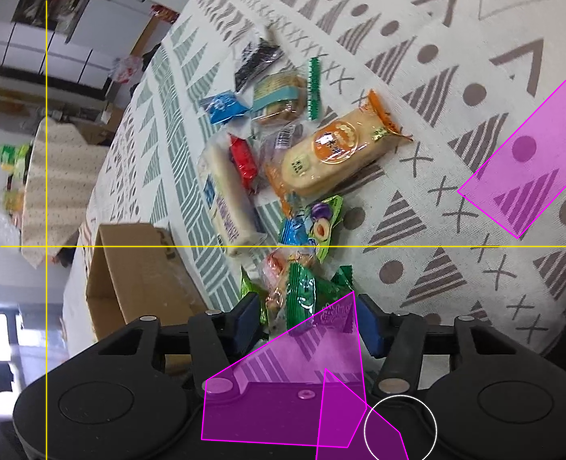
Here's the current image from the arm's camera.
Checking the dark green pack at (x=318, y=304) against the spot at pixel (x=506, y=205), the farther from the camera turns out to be the dark green pack at (x=318, y=304).
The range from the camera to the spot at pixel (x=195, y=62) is 40.6 cm.
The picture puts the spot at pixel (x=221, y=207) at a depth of 26.5 cm.
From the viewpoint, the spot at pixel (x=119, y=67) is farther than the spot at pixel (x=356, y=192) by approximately 183.3 cm.
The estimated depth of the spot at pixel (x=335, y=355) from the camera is 21.5 cm.
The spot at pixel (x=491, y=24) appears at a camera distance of 12.8 cm.
